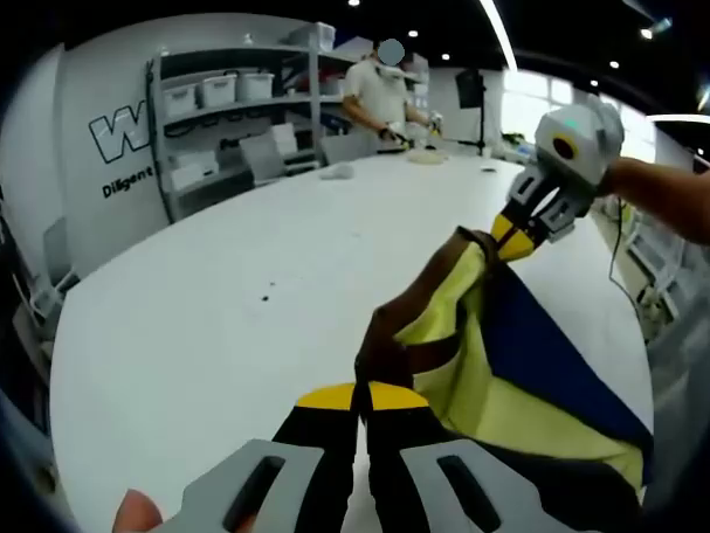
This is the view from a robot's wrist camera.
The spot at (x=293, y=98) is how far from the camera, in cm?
180.9 cm
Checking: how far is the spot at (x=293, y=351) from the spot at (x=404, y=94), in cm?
174.2 cm
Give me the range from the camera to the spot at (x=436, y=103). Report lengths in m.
4.156 m
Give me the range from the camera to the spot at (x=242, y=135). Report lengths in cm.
217.5 cm
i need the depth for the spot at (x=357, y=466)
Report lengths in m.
0.152 m
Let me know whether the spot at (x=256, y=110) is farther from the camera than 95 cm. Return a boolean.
true
